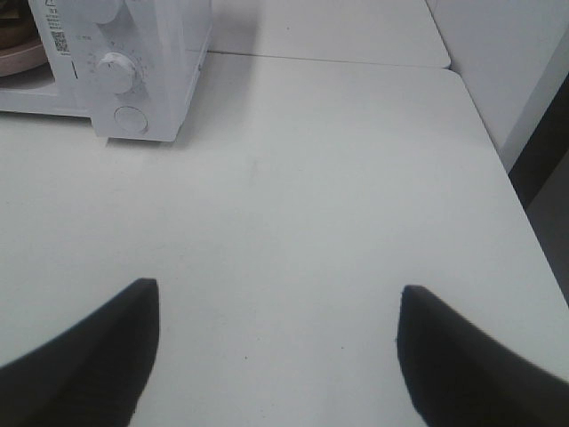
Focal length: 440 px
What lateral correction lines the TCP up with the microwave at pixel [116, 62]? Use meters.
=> About 0.157 m left.
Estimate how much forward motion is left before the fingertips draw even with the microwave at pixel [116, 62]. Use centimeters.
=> Roughly 35.6 cm ahead of the tips.
